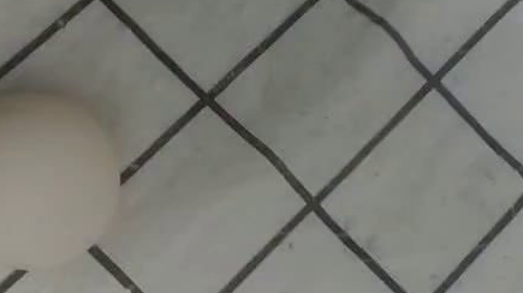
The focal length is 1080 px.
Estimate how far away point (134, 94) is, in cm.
27.7
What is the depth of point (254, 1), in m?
0.287
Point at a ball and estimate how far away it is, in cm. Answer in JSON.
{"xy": [30, 157], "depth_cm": 23.6}
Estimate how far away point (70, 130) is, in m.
0.243
